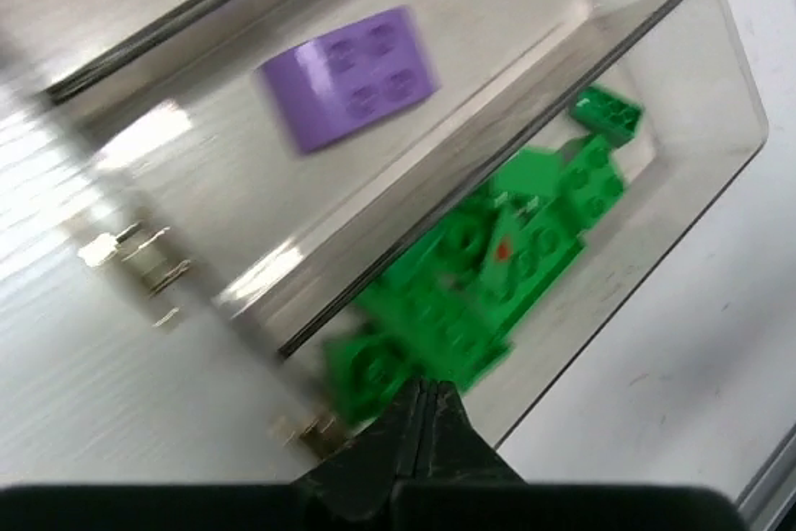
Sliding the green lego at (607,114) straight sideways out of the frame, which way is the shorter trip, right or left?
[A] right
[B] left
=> [A] right
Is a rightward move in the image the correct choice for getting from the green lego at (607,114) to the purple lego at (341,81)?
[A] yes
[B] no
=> [B] no
